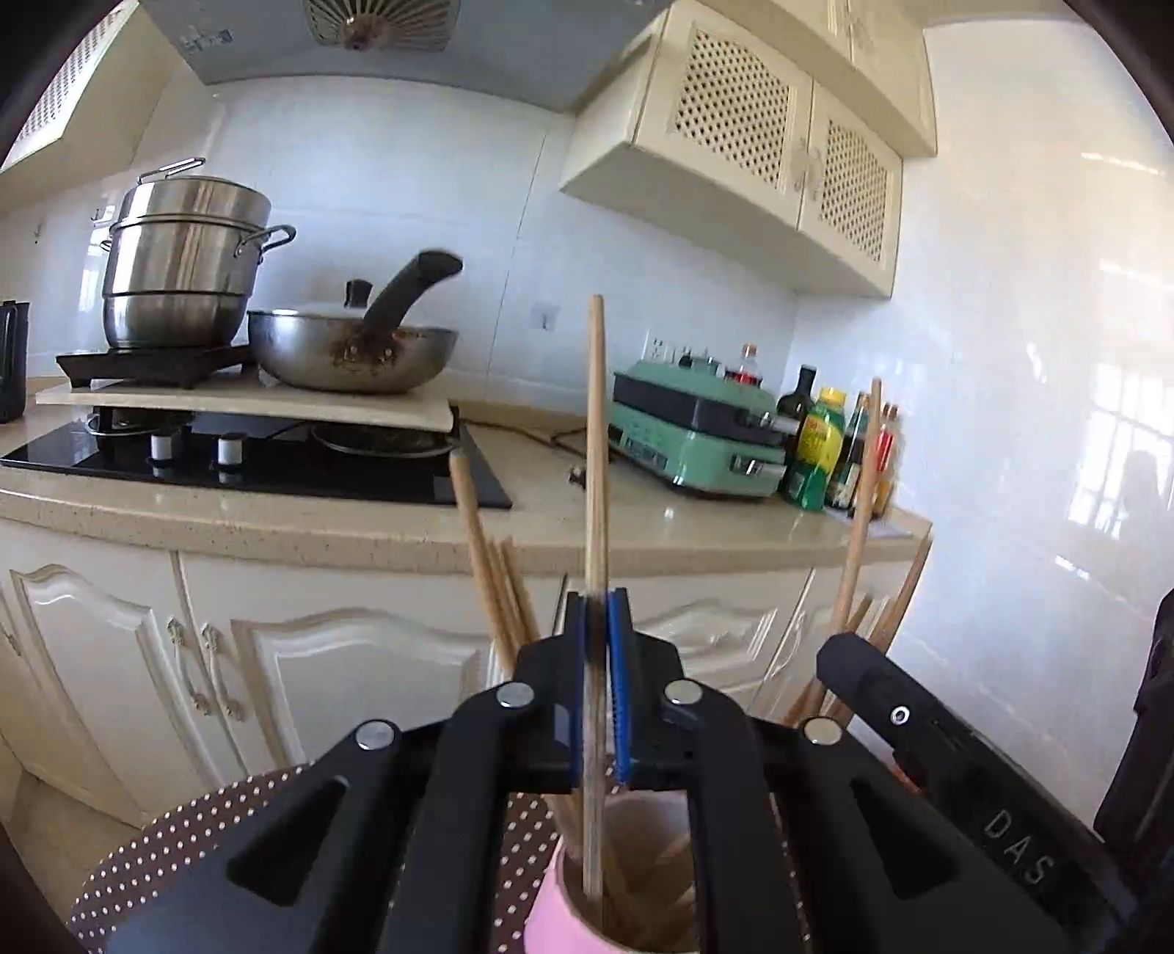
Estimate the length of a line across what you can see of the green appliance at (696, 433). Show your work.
Actual span ≈ 19.4 cm
Edge pixels: (680, 487), (716, 369)
Apparent span = √((716 − 680)² + (487 − 369)²) = 123 px
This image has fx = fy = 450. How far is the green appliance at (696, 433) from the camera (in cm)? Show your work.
Distance from the camera = focal length × actual span / apparent span = 450 × 19.4 / 123 = 71.0 cm
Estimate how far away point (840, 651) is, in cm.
11.9
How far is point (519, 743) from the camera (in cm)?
6.9
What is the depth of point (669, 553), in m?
0.49
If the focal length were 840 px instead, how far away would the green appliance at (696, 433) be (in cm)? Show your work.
Distance from the camera = focal length × actual span / apparent span = 840 × 19.4 / 123 = 132.5 cm
